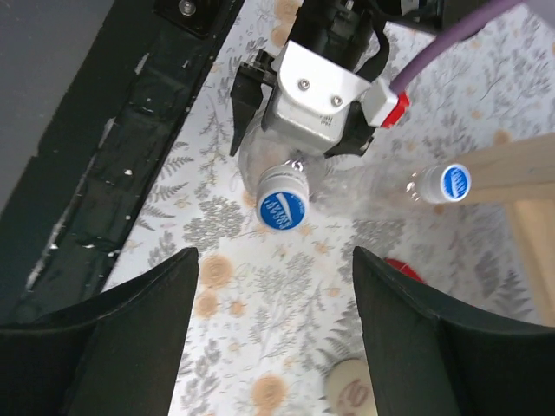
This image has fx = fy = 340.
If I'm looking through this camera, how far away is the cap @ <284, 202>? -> Around 18.3 cm.
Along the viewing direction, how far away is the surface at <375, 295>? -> Maybe 11.2 cm.
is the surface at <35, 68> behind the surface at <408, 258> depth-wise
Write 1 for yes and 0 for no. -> 0
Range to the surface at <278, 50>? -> That's 44.9 cm.
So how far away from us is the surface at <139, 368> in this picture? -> It's roughly 8.7 cm from the lens.
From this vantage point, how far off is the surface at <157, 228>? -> I'd estimate 40.0 cm.
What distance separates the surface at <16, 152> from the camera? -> Looks like 36.0 cm.
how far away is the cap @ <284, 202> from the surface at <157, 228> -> Somewhere around 26.2 cm.
